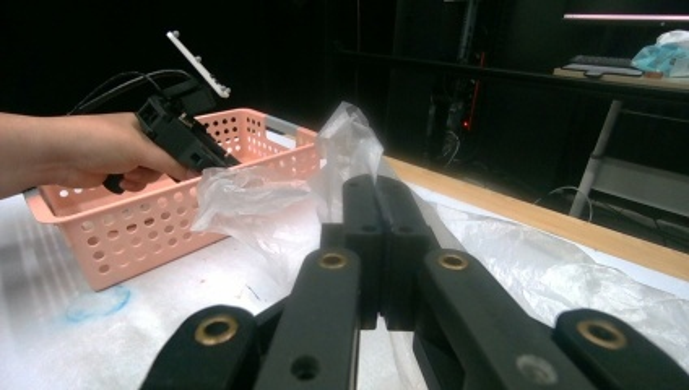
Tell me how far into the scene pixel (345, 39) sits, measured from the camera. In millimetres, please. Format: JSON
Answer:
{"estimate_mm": 1405}
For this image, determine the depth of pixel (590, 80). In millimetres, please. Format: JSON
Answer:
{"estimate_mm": 915}
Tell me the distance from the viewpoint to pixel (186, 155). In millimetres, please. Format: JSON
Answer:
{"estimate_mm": 346}
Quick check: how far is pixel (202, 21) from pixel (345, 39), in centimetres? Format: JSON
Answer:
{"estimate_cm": 55.0}
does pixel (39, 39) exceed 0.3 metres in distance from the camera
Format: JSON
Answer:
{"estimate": true}
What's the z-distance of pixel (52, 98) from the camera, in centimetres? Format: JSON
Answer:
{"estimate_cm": 83.7}
